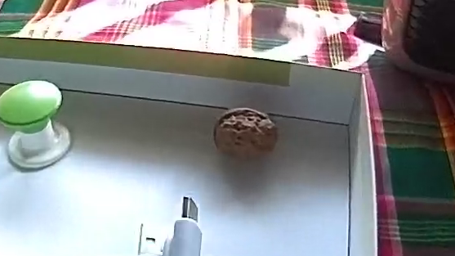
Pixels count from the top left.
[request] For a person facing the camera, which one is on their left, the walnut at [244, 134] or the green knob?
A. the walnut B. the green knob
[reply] A. the walnut
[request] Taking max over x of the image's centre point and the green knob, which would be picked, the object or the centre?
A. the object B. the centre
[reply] B. the centre
